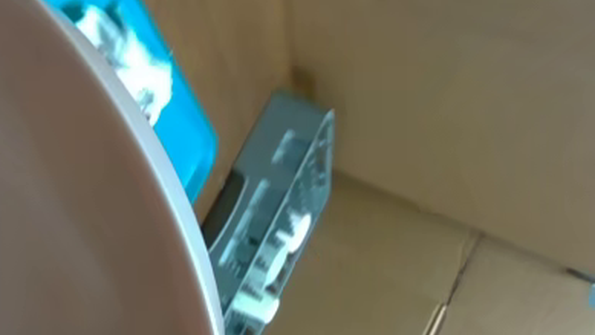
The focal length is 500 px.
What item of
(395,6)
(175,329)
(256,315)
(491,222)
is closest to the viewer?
(175,329)

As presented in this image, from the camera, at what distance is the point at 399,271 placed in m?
1.240

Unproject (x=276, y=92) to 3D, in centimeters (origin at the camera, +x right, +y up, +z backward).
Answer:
(-4.0, 12.6, -85.6)

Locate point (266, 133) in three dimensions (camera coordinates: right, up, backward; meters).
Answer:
(-0.054, 0.055, -0.834)

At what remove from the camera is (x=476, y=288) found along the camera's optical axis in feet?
4.013

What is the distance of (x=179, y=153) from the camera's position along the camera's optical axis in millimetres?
590

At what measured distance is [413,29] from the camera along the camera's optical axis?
678mm

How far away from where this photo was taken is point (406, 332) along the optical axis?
1197 millimetres

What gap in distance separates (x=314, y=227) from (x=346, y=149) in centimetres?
24.1

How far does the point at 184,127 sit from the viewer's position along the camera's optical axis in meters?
0.573

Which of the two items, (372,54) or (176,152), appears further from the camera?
(372,54)

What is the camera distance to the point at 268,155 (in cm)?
82.1

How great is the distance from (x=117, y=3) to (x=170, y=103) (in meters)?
0.165

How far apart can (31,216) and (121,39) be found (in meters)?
0.284

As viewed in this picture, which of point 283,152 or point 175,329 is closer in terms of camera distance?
point 175,329

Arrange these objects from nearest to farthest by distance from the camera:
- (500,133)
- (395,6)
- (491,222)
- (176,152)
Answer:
(176,152) < (395,6) < (500,133) < (491,222)

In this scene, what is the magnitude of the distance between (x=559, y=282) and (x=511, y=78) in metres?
0.738

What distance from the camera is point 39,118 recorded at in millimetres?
97

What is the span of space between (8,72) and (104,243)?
4.0 centimetres

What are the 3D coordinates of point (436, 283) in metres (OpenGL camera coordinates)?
(0.325, -0.278, -1.227)

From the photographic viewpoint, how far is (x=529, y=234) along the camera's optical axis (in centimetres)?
111.1

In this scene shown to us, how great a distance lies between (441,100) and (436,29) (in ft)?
0.538

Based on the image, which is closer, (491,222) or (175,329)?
(175,329)
